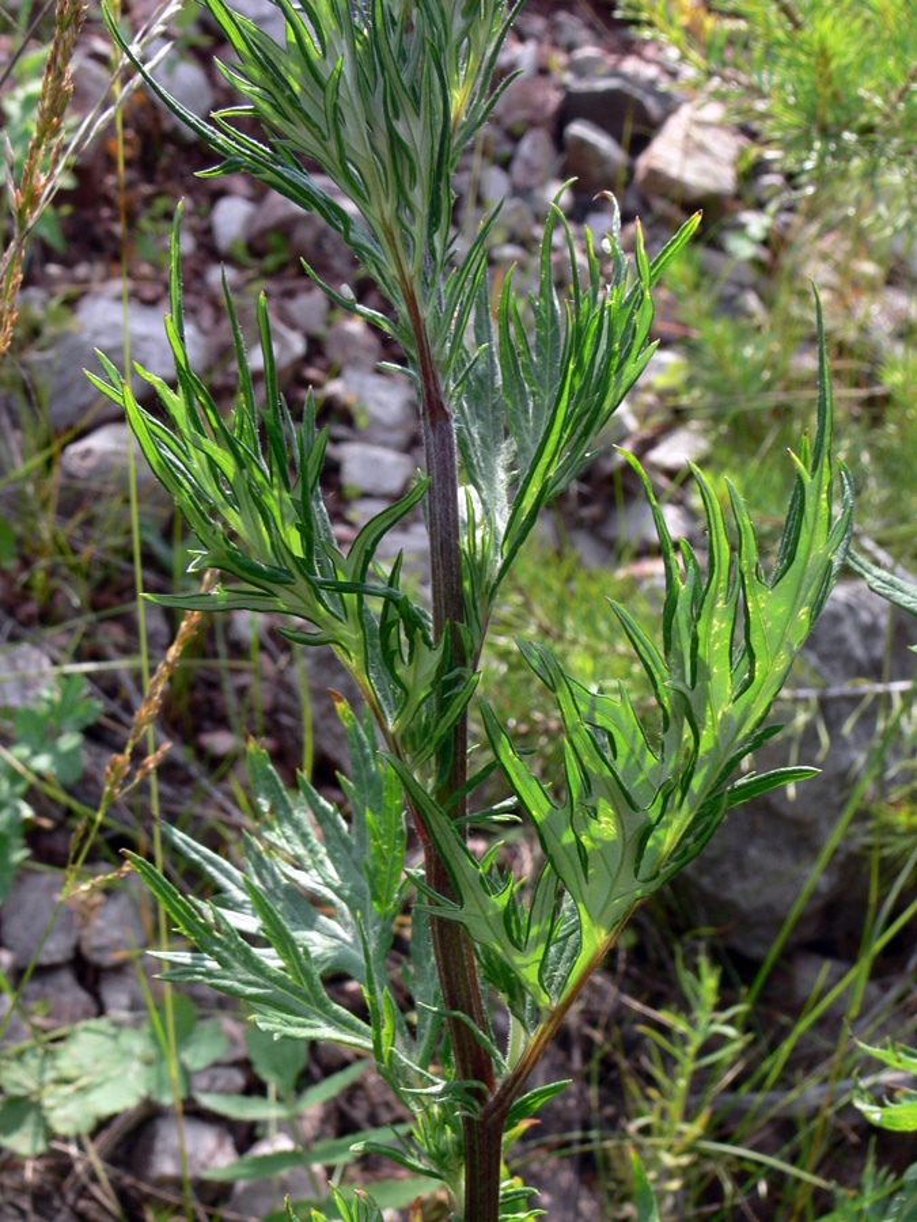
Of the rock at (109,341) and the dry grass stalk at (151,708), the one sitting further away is the rock.
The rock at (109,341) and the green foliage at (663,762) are 581 mm apart.
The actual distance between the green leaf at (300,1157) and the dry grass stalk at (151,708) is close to 159 mm.
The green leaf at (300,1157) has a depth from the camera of 505 mm.
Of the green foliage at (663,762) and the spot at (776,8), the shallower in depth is the green foliage at (663,762).
